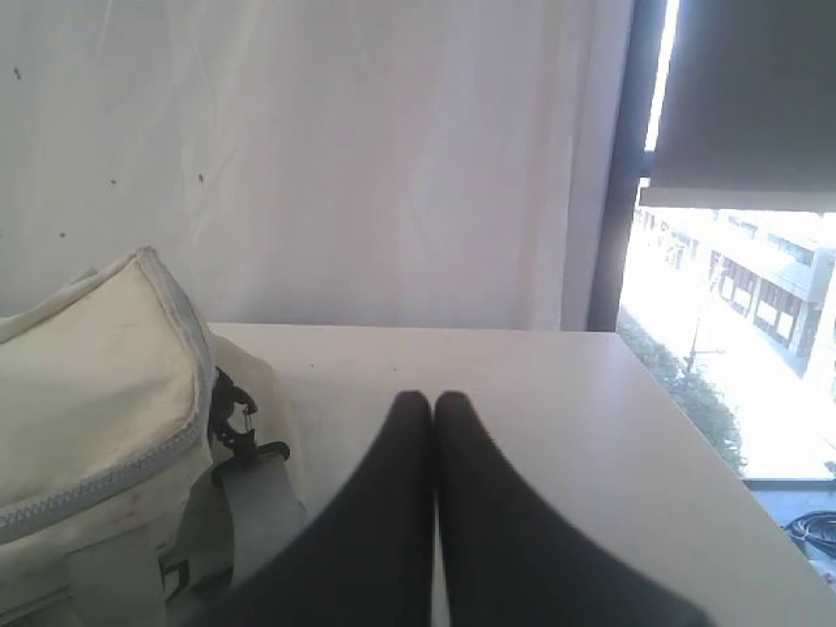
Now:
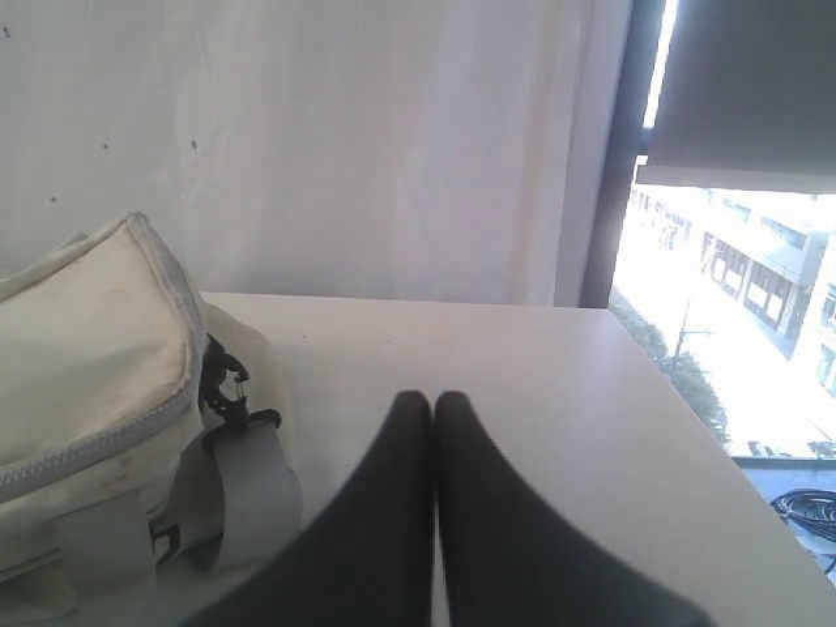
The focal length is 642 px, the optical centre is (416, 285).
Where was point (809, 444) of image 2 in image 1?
[825, 465]
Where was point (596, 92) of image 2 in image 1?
[596, 116]
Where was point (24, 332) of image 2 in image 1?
[35, 369]
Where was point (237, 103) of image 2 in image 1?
[243, 137]
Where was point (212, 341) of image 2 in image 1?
[220, 374]
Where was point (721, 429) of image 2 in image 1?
[736, 450]
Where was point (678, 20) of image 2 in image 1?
[676, 44]
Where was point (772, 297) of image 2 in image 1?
[782, 314]
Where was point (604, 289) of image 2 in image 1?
[610, 312]
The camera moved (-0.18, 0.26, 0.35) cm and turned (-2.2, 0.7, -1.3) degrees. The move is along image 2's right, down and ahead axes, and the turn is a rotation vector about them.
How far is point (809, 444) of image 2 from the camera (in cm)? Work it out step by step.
In image 1: (825, 465)
Lens distortion: small
Corrected for the turn = (825, 465) rotated by (2.2, -0.7, 1.3) degrees = (806, 446)
Shift in x = 806 - 809 = -3 px, too small to triangulate
Depth by eye ~ 166.2 cm
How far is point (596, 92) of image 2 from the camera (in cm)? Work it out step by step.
In image 1: (596, 116)
Lens distortion: small
Corrected for the turn = (596, 116) rotated by (2.2, -0.7, 1.3) degrees = (594, 94)
Shift in x = 594 - 596 = -2 px, too small to triangulate
Depth by eye ~ 91.1 cm
